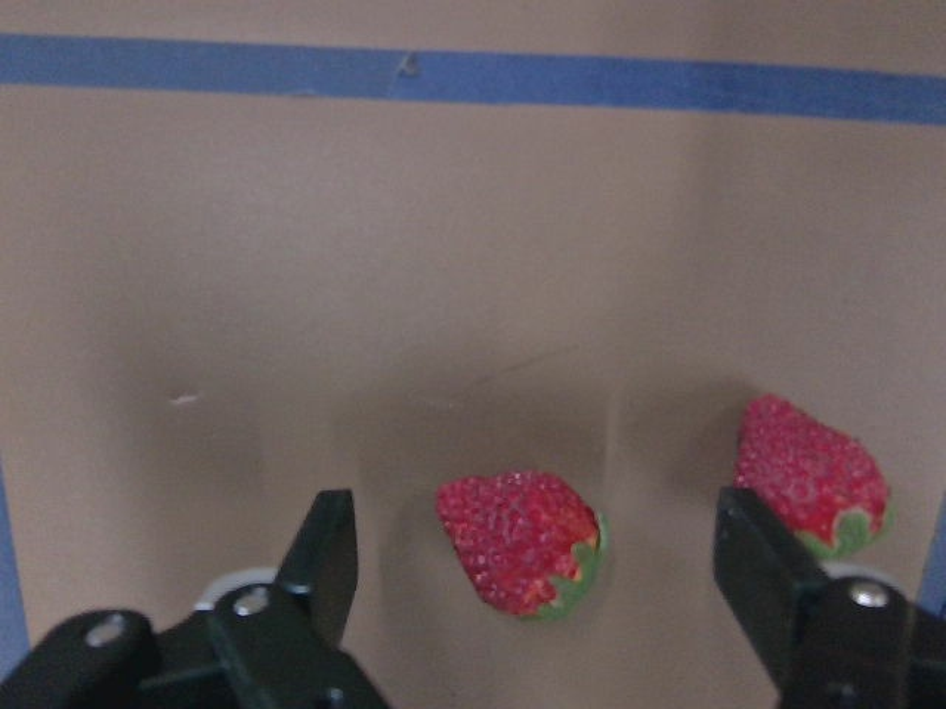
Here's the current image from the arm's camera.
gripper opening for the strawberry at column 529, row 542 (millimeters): 32
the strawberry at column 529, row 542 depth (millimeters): 142
